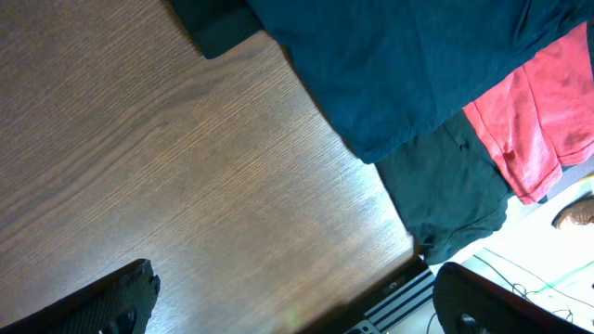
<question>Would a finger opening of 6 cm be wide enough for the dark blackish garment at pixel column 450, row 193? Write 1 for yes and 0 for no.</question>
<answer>0</answer>
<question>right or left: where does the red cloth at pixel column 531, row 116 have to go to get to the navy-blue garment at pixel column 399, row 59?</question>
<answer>Left</answer>
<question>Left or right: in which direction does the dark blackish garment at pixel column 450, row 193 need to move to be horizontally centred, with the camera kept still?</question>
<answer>Left</answer>
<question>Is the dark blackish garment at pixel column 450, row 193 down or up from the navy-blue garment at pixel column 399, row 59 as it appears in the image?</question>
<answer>Down</answer>
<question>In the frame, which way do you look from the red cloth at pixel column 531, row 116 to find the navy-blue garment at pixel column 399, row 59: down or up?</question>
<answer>Up</answer>
